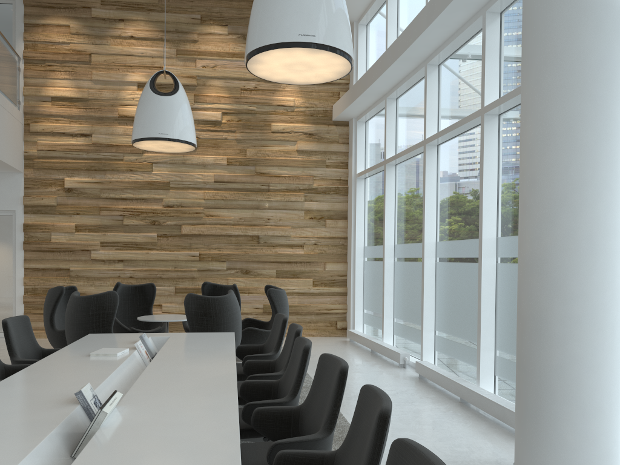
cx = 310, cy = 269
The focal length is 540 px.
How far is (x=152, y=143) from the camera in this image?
7.26 m

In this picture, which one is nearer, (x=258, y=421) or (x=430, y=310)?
(x=258, y=421)

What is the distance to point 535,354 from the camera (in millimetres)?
3509

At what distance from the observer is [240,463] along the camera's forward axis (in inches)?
82.7

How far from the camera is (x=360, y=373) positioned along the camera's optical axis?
7255 mm

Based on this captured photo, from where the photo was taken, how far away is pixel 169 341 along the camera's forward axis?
513 cm

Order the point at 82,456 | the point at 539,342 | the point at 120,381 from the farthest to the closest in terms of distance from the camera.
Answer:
1. the point at 120,381
2. the point at 539,342
3. the point at 82,456

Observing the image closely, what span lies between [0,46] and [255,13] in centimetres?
684

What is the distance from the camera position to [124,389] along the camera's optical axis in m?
3.77

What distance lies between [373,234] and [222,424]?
765 centimetres

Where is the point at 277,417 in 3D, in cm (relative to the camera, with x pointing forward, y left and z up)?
(327, 20, -90)

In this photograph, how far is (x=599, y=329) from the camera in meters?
3.34

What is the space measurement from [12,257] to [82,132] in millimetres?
2715

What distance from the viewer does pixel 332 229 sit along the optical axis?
10.7 metres

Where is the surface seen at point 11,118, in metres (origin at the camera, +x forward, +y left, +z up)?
(9.29, 5.16, 2.62)

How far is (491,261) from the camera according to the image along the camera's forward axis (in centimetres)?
582

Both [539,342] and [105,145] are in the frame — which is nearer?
[539,342]

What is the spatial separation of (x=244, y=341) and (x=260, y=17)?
4410mm

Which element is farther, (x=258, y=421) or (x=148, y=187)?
(x=148, y=187)

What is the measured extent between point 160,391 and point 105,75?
8682 mm

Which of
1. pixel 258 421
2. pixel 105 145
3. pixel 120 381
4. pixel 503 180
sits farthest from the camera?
pixel 105 145

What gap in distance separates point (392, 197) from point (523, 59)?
5265mm

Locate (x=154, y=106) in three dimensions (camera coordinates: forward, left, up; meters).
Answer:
(7.10, 2.05, 2.15)
